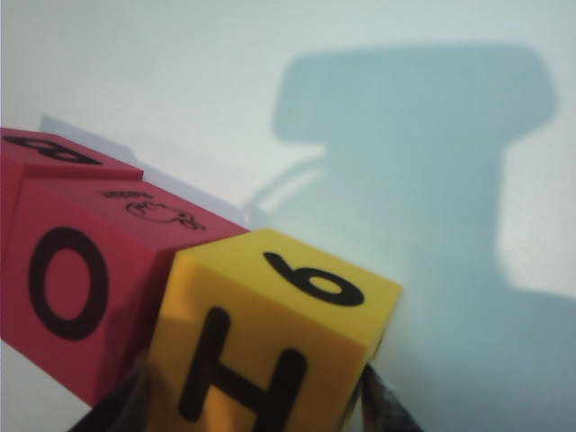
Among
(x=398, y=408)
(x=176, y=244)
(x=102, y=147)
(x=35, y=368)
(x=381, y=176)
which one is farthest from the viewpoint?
(x=35, y=368)

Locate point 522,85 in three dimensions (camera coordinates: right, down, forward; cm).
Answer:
(6.2, -3.5, 11.1)

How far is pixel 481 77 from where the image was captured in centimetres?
11.4

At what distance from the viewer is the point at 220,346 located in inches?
3.38

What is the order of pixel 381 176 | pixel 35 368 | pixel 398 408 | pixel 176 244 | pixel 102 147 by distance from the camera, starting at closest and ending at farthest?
pixel 398 408 → pixel 176 244 → pixel 381 176 → pixel 102 147 → pixel 35 368

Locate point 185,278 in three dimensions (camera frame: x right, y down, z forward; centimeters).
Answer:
(-2.3, 1.4, 8.8)

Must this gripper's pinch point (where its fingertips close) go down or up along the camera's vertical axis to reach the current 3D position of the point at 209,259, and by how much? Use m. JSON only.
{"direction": "up", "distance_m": 0.027}

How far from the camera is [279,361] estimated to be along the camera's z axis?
0.083 meters

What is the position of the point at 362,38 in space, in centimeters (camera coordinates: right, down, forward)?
(2.1, -5.3, 12.4)

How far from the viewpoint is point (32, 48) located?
167mm

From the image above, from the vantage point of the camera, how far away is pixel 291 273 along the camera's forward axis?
0.100 metres

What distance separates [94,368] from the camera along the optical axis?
0.103 meters

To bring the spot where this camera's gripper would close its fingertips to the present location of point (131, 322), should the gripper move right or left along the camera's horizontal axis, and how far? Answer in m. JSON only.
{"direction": "left", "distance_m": 0.029}

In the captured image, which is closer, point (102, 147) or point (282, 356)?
point (282, 356)

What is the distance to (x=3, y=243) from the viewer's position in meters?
0.111

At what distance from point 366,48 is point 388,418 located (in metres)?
0.100

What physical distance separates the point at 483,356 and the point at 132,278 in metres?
0.099

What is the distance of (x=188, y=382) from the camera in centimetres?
9.0

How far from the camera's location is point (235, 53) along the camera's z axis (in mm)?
138

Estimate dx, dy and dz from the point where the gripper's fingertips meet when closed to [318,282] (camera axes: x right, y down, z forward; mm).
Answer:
(15, -20, 6)

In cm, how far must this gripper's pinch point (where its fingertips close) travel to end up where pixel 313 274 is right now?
2.8

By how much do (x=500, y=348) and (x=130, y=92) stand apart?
5.93 inches

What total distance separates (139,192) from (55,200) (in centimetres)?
3.3

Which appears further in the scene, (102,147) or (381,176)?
(102,147)

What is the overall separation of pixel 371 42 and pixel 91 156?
103 mm

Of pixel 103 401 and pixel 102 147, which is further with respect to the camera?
pixel 102 147
